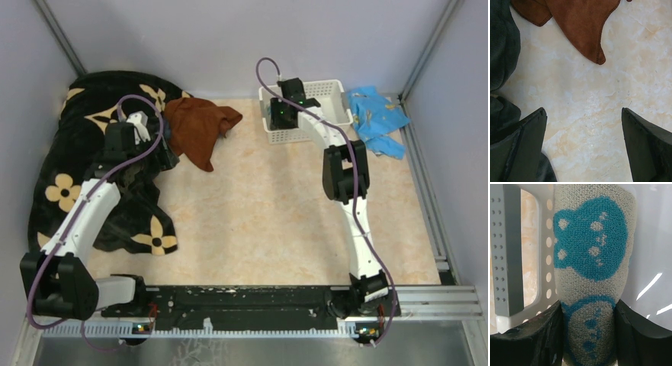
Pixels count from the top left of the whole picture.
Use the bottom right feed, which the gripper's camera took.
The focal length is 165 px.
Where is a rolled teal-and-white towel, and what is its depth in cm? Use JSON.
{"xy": [592, 259], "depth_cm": 9.5}
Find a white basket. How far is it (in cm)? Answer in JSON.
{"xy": [506, 252], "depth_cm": 9.9}
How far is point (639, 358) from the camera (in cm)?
6.5
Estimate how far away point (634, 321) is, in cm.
8.8
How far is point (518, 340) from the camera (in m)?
0.05
